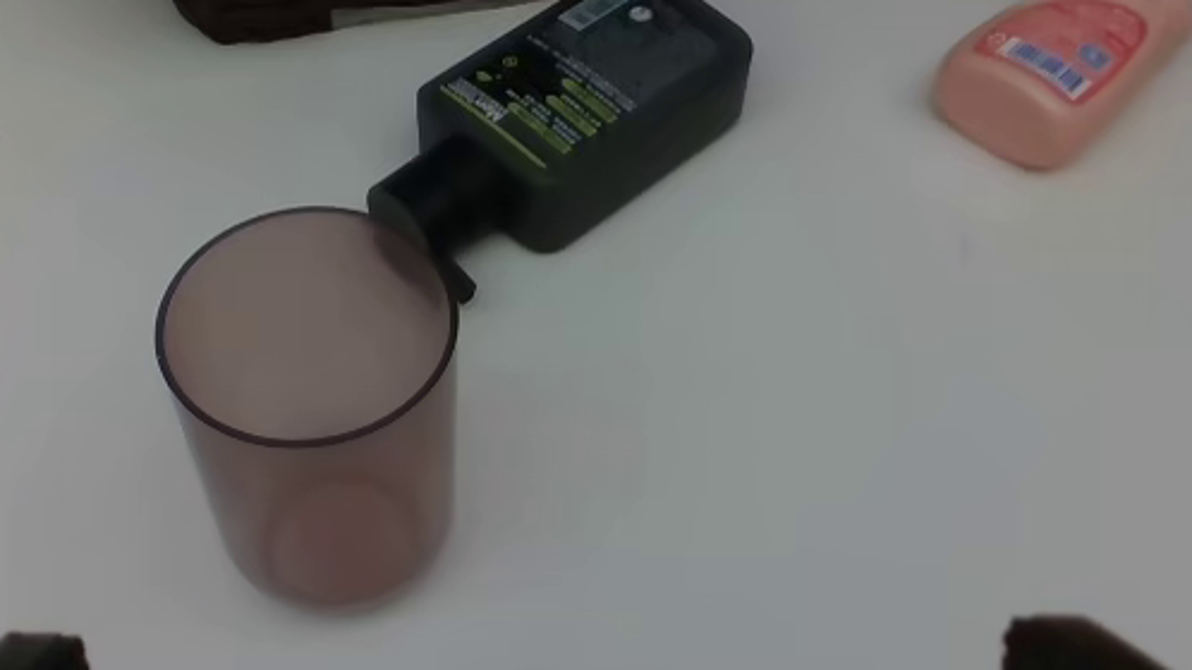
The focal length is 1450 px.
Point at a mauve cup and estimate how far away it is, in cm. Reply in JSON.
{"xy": [309, 396], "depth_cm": 38.8}
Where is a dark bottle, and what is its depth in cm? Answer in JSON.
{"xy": [573, 106], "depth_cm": 45.8}
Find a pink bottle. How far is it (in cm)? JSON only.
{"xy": [1051, 61], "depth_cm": 47.9}
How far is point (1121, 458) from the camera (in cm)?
42.6
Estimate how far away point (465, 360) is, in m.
0.448
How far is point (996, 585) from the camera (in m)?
0.399
